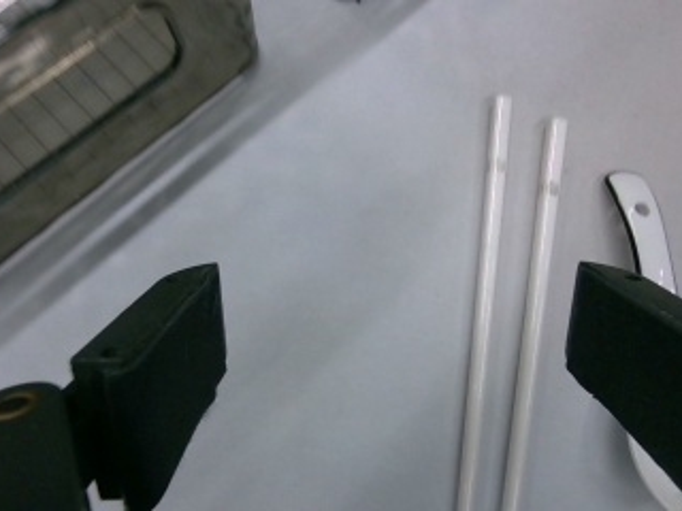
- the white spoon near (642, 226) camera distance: 0.175 m
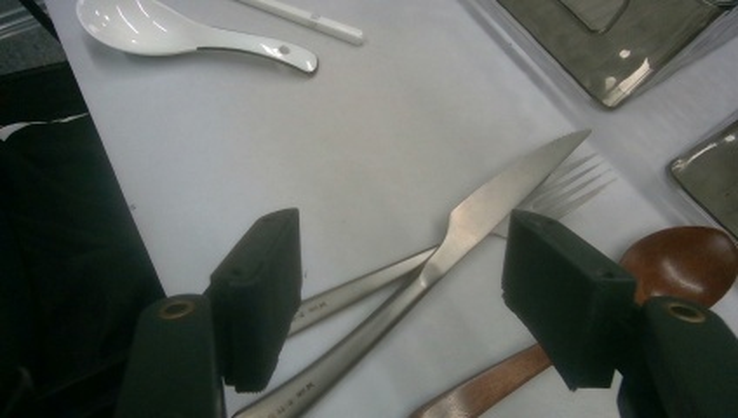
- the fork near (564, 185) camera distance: 0.209 m
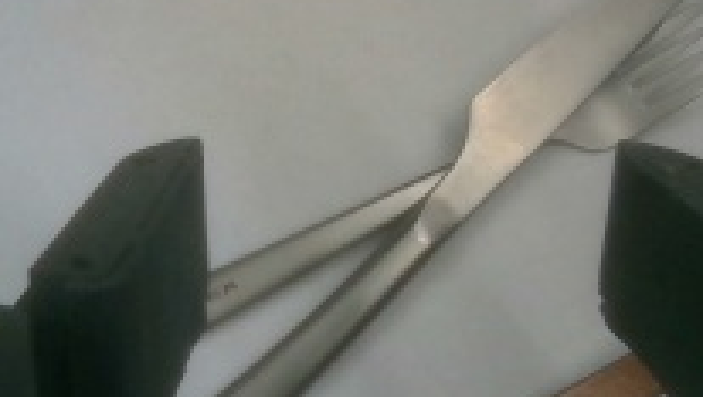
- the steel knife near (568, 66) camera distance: 0.194 m
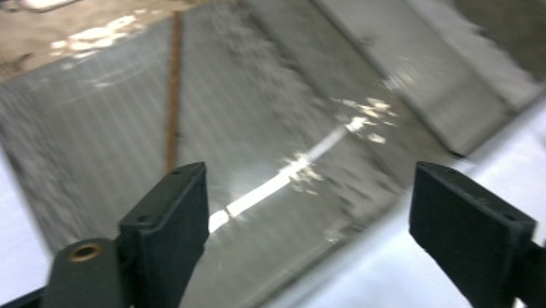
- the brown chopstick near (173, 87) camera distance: 0.258 m
